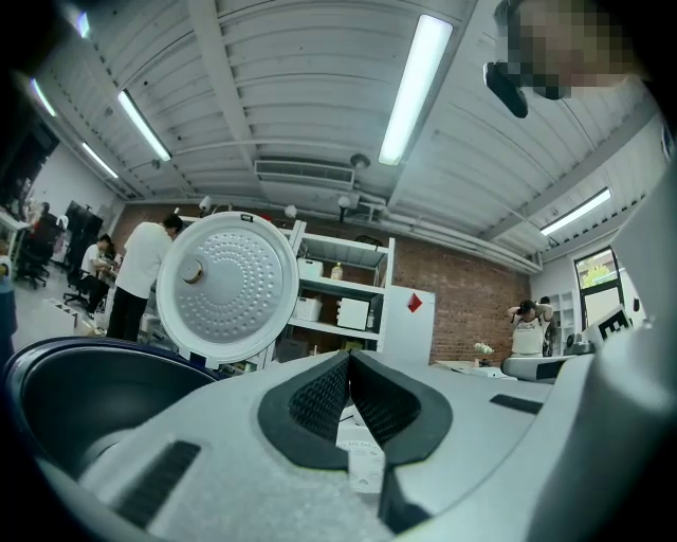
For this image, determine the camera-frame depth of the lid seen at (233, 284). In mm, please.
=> 238 millimetres
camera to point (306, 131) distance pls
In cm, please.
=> 139.5 centimetres
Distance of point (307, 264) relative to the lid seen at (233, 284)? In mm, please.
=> 1282 millimetres
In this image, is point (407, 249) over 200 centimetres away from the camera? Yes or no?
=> Yes
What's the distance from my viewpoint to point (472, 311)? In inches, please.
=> 84.8 inches
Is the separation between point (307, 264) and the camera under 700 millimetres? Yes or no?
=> No
